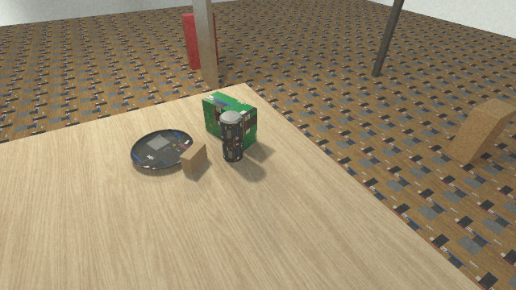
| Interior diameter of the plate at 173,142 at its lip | 15.9 cm |
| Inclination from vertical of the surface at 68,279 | 90 degrees |
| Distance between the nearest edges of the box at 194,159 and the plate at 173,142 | 0.9 cm |
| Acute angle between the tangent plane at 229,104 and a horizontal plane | 0 degrees |
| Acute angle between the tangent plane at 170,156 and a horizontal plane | 0 degrees |
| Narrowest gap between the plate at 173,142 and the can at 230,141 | 8.3 cm |
